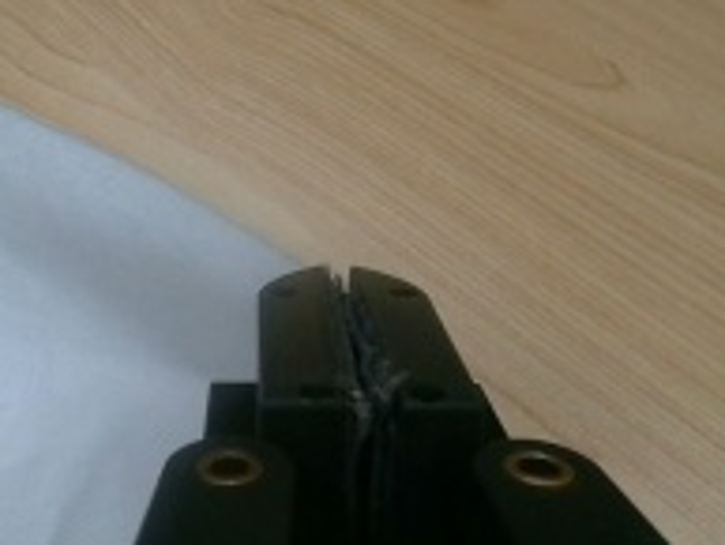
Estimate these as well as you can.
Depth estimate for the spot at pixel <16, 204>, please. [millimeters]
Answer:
approximately 177 mm
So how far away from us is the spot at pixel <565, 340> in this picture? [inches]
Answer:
approximately 7.5 in
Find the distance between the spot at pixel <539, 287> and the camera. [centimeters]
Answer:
approximately 19.7 cm
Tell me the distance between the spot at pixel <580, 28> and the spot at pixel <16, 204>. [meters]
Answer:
approximately 0.160 m
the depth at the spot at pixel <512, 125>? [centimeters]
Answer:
approximately 21.9 cm
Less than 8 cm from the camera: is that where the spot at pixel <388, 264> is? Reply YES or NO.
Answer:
NO
